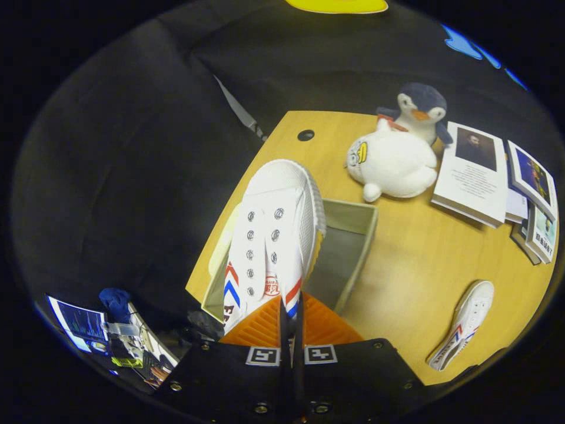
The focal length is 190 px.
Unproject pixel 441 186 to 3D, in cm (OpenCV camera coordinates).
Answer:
(29.9, -5.9, 27.3)

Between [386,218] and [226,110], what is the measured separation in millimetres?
878

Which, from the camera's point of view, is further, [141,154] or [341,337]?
[141,154]

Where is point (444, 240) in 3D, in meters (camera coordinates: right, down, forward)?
(0.327, 0.062, 0.287)

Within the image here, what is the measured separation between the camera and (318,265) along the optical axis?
391 millimetres

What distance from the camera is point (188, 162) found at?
2.577ft

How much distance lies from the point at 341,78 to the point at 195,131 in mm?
647

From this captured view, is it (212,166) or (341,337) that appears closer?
(341,337)

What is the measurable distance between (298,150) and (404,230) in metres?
0.398

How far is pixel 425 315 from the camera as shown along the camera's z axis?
0.241 meters

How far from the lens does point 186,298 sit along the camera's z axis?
1.010 metres

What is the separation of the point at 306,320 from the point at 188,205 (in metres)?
0.910

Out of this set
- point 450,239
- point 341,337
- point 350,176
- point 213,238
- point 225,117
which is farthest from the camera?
point 225,117

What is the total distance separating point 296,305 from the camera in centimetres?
11.5

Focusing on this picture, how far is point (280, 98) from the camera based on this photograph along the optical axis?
2.211 ft

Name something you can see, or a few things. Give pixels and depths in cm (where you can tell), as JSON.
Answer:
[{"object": "blue penguin plush", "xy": [421, 109], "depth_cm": 24.1}, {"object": "white plush toy", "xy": [394, 164], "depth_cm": 30.2}, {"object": "book", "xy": [471, 174]}, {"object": "white canvas shoe", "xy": [271, 235], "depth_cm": 14.0}, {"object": "open grey-green storage box", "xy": [347, 248], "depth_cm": 37.7}, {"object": "wooden table", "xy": [421, 276], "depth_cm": 28.4}]

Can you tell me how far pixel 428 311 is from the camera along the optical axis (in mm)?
242

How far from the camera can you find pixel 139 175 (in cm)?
64.5
